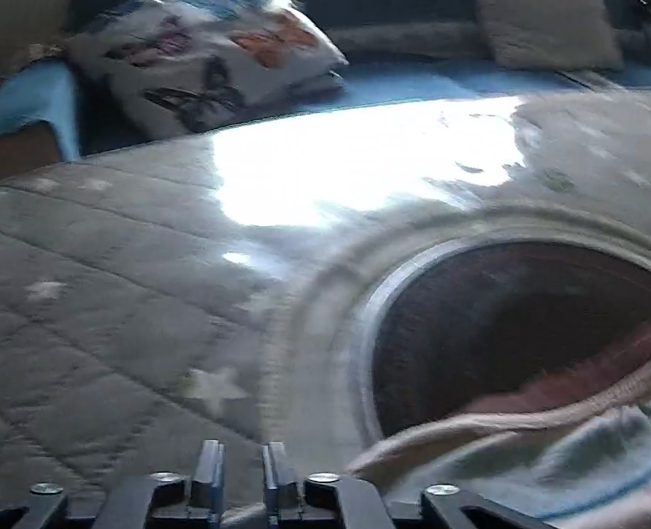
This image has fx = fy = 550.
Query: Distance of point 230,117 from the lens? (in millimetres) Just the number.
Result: 1328
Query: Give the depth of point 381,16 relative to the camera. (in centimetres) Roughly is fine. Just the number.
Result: 174
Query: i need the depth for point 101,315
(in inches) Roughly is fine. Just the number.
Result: 11
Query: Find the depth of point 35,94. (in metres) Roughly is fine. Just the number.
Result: 1.07
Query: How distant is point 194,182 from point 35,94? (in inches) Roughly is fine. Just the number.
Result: 37
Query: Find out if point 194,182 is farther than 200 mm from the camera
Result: yes
